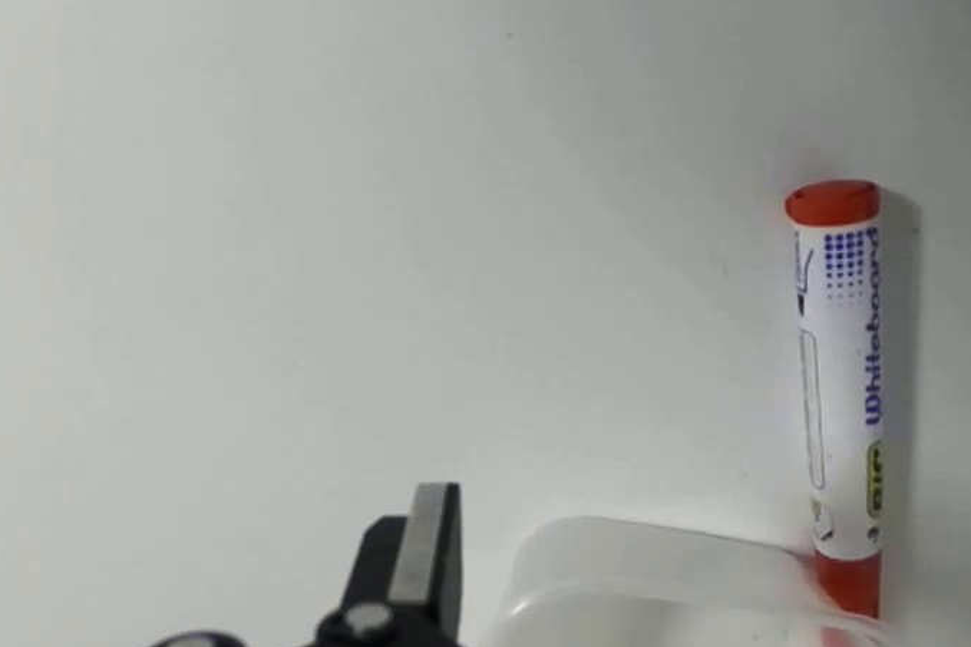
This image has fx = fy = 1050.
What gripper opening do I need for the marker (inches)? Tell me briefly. Around 0.8 inches, I'd say.
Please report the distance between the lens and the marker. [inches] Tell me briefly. Around 9.6 inches.
